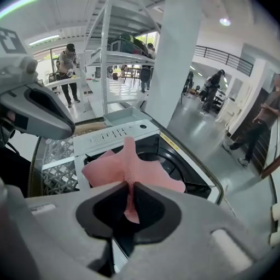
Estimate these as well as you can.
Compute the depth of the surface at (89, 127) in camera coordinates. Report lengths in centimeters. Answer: approx. 26.8 centimeters
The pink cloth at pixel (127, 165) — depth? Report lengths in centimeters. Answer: approx. 11.3 centimeters
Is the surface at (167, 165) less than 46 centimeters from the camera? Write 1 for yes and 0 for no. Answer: 1
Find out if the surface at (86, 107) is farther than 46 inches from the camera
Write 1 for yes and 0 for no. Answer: 1
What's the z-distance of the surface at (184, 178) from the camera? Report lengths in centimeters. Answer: approx. 16.0 centimeters
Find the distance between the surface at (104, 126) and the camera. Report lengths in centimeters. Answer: approx. 30.6 centimeters
